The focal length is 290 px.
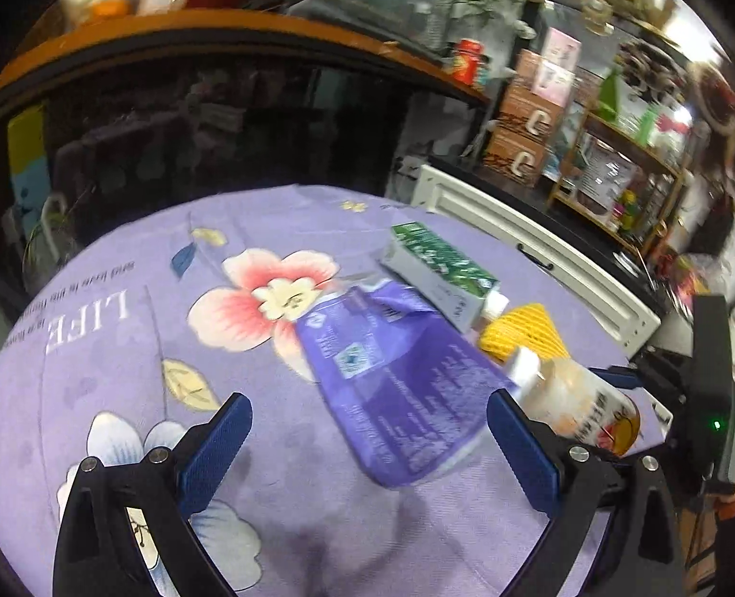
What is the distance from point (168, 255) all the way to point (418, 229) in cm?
26.8

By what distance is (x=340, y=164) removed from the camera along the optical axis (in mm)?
1340

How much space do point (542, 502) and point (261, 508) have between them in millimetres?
138

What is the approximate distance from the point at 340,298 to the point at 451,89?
0.87m

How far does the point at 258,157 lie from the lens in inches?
49.71

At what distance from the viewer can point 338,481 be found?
0.476ft

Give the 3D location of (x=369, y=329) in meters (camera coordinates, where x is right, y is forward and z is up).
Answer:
(0.001, 0.212, -0.022)

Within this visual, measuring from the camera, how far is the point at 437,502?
0.470 feet

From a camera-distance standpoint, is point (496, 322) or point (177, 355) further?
point (496, 322)

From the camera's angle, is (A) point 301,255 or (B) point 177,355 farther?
(A) point 301,255

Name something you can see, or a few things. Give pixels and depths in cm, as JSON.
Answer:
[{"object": "purple bag", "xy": [397, 372], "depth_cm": 19.0}]

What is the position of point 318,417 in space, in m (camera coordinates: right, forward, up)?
(-0.031, 0.174, -0.075)

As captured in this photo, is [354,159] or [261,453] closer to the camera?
[261,453]

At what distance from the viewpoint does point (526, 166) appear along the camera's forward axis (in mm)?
775

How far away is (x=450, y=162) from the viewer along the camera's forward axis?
740mm

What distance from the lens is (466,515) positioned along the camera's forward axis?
0.450 feet

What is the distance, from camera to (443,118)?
1026 millimetres

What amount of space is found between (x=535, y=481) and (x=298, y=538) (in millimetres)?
124
